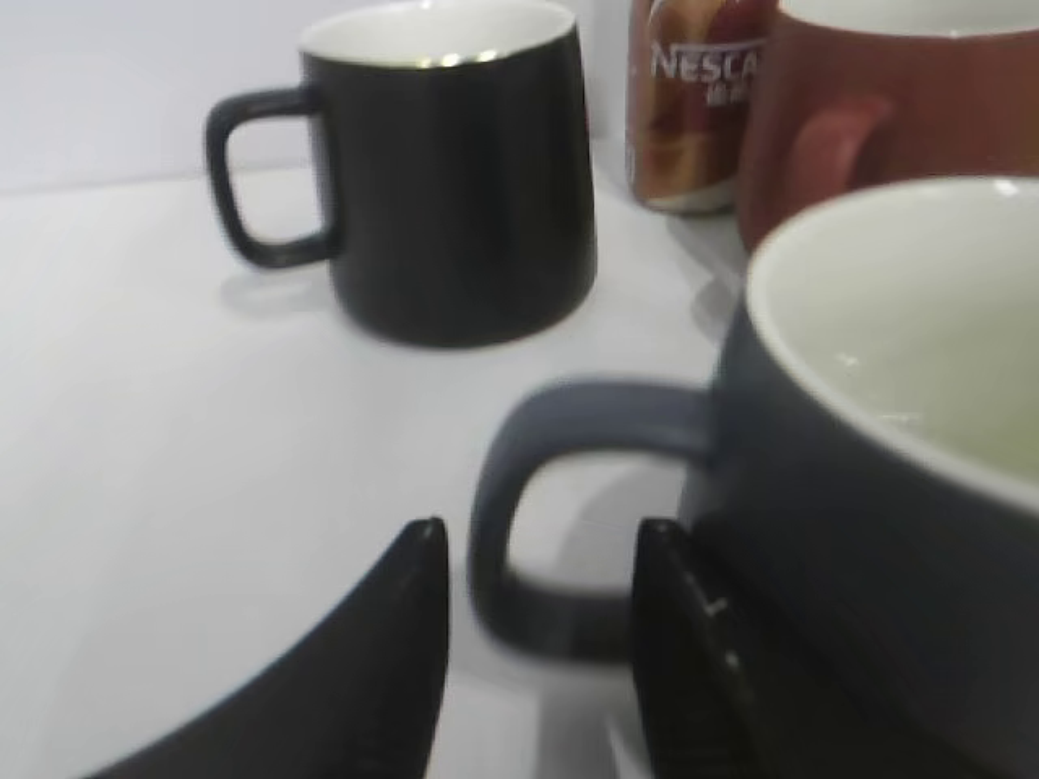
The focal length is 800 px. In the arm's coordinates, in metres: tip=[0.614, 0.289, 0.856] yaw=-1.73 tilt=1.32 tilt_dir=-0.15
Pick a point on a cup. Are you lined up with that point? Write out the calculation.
Cup: pixel (442, 106)
Going straight down, the gripper lands at: (541, 728)
Gap right in the picture ≈ -0.023 m
Gap up in the picture ≈ 0.127 m
Picture right, in the arm's axes = (cos(yaw), sin(yaw)) = (cos(-1.73), sin(-1.73)) = (-0.159, -0.987)
Picture up, in the arm's axes = (-sin(yaw), cos(yaw)) = (0.987, -0.159)
Move = gap right · picture right + gap up · picture up = -0.023 · (-0.159, -0.987) + 0.127 · (0.987, -0.159) = (0.129, 0.003) m
Goal = tip + move = (0.614, 0.289) + (0.129, 0.003) = (0.743, 0.292) m
Distance to move = √(0.129² + 0.003²) = 0.129 m
Lined up (within 0.02 m)? 0.129 ≥ 0.02, so no
